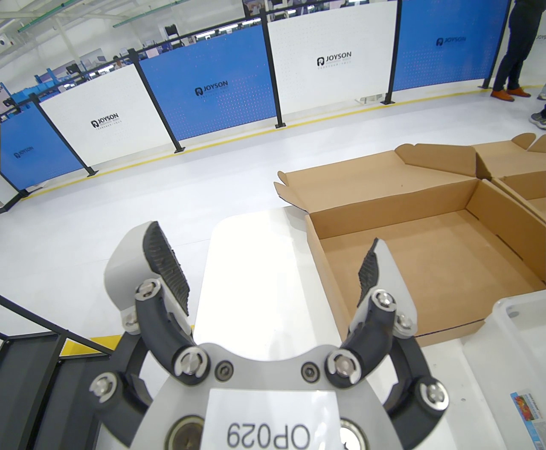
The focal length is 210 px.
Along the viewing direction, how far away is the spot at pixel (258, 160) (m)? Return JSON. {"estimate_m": 1.97}
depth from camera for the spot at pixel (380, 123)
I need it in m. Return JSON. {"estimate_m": 2.06}
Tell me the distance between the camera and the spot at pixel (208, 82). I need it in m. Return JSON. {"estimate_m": 2.07}
